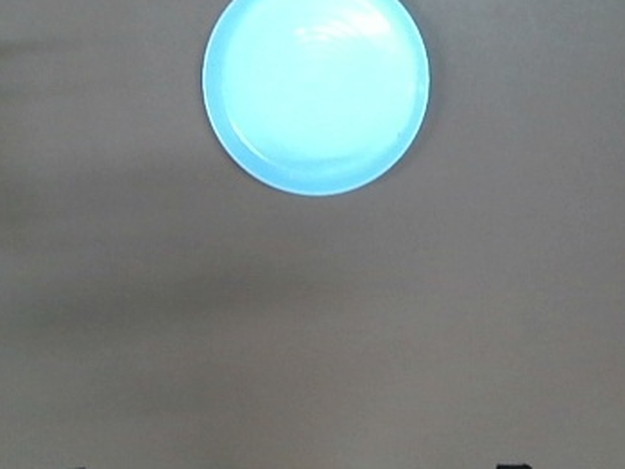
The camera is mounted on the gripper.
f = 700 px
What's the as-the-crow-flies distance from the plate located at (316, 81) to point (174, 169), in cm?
Around 14.3 centimetres.
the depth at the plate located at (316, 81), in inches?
Roughly 22.8 inches from the viewpoint.
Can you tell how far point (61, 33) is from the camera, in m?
Around 0.577 metres.
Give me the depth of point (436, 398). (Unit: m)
Estimated at 0.650 metres.
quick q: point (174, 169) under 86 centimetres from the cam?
yes
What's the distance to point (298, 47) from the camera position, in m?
0.572 metres from the camera.
